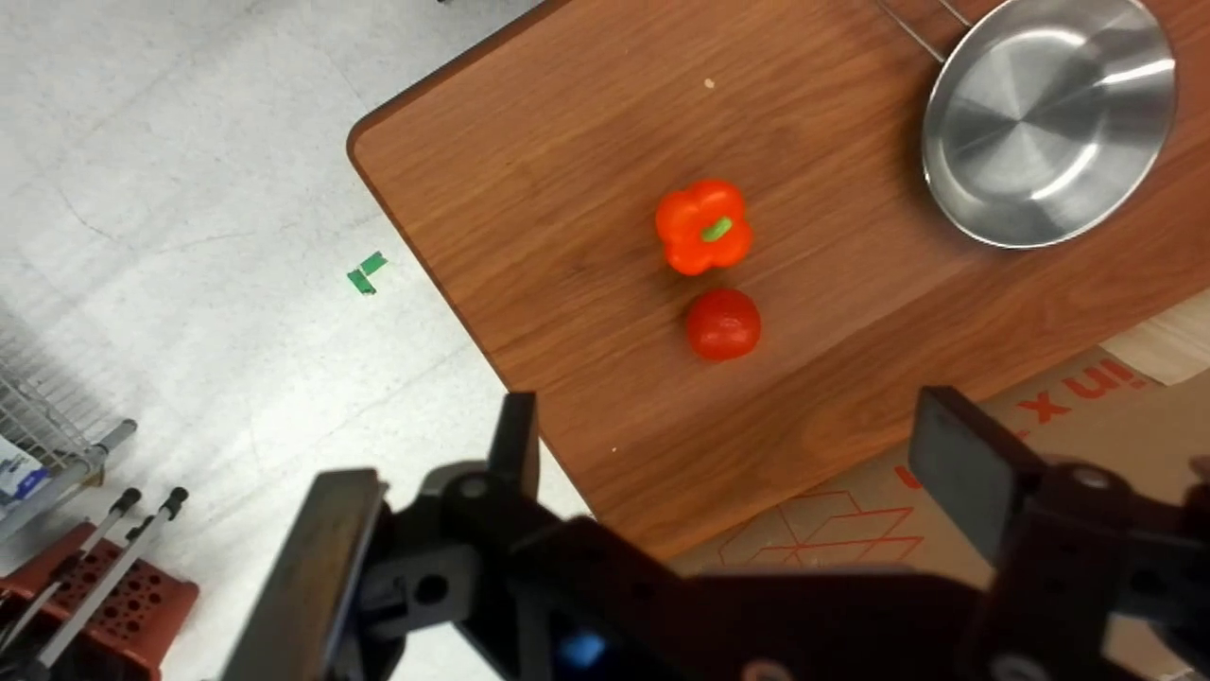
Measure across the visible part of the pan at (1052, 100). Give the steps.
True span ≈ 13.2 cm
Opposite edges: (924, 124), (1170, 124)
Span in the image = 1170 - 924 = 246 px
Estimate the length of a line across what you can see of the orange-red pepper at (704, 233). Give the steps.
True span ≈ 4.2 cm
Opposite edges: (691, 184), (713, 266)
Span in the image = sqrt((713 - 691)^2 + (266 - 184)^2) = 85 px
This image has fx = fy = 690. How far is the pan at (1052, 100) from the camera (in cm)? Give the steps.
Distance from the camera = focal length * true span / span in the image = 690 * 13.2 / 246 = 37.0 cm
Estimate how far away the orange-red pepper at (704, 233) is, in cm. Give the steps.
Distance from the camera = focal length * true span / span in the image = 690 * 4.2 / 85 = 34.1 cm
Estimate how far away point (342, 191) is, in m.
1.08
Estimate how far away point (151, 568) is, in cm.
128.5
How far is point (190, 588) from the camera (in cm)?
131.6
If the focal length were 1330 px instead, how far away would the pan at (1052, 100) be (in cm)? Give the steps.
Distance from the camera = focal length * true span / span in the image = 1330 * 13.2 / 246 = 71.4 cm
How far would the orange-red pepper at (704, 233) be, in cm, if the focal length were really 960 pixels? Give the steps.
Distance from the camera = focal length * true span / span in the image = 960 * 4.2 / 85 = 47.4 cm
